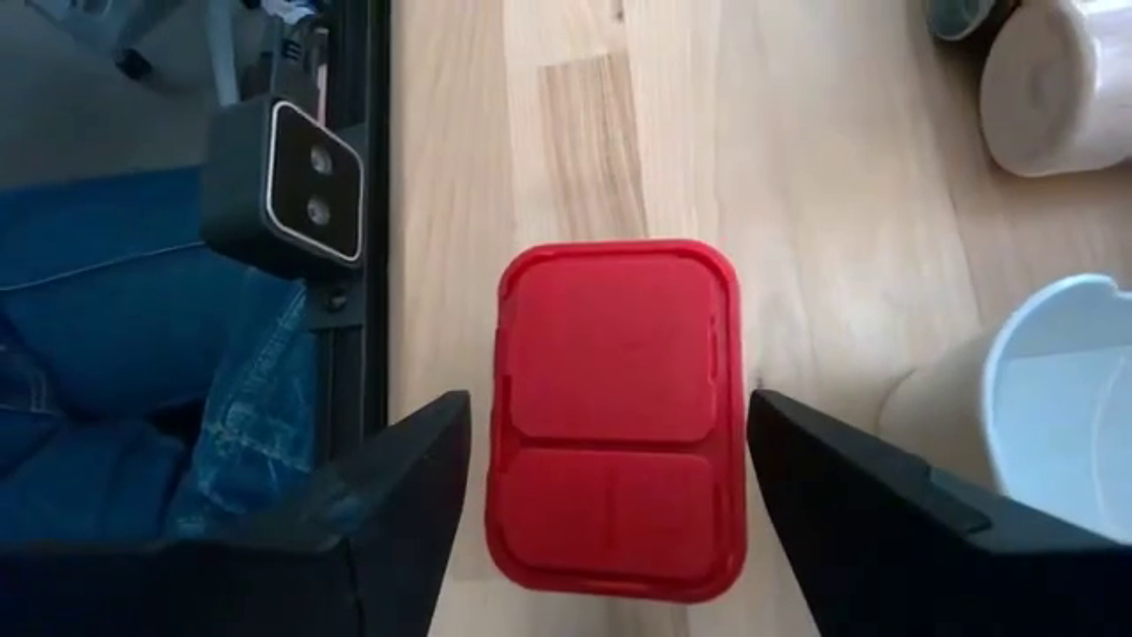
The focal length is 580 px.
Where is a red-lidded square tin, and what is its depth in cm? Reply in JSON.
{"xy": [612, 416], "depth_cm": 11.0}
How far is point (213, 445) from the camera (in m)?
0.355
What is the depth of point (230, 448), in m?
0.350
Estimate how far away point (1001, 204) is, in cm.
17.6
